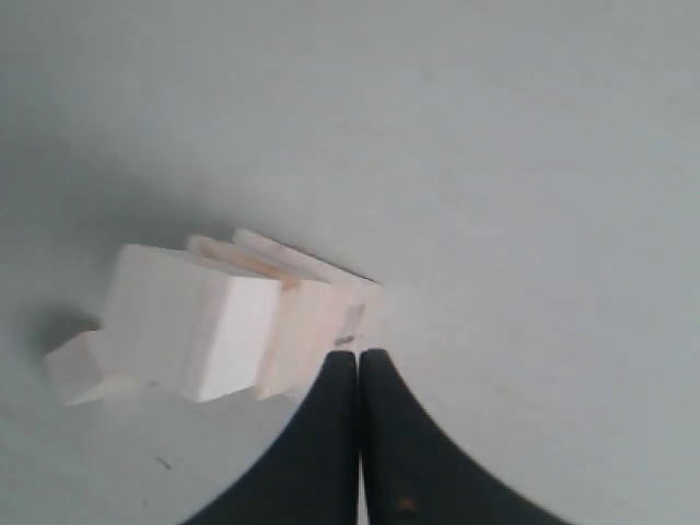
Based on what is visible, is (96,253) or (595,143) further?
(96,253)

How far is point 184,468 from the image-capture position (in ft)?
1.299

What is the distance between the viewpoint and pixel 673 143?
0.343 metres

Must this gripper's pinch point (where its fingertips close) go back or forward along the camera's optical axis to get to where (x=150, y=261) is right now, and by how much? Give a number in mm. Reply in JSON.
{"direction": "forward", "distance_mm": 90}

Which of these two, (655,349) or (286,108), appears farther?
(286,108)

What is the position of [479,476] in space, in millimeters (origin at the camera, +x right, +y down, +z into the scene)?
(17, 31, 71)

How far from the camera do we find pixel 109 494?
1.337ft

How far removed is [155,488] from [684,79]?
0.457 m

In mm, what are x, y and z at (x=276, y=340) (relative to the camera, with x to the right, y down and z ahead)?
(-33, 45, 247)

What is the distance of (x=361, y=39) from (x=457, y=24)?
0.226ft

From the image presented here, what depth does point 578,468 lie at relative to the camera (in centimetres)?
33.9

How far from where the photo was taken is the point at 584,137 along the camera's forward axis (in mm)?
355

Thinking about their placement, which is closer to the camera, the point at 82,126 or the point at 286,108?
the point at 286,108

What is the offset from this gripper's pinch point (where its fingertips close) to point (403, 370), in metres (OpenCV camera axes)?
(0.036, 0.054, 0.249)

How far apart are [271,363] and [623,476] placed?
0.778ft

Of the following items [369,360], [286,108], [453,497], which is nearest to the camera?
[453,497]

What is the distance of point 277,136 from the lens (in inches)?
15.95

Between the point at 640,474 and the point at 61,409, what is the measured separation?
412mm

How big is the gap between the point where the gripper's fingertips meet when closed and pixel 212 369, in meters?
0.100

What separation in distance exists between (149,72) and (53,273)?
18.0 cm

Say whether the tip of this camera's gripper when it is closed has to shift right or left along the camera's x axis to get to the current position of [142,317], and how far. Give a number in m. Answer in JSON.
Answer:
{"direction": "left", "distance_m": 0.080}

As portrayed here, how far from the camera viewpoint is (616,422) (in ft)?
1.104

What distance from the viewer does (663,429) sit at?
0.331m

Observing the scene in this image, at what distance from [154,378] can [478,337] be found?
223mm

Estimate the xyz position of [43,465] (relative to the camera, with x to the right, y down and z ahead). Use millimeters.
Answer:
(-237, 174, 424)

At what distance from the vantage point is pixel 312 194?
395 millimetres

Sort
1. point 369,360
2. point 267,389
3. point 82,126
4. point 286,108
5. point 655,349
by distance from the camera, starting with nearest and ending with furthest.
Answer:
1. point 369,360
2. point 267,389
3. point 655,349
4. point 286,108
5. point 82,126
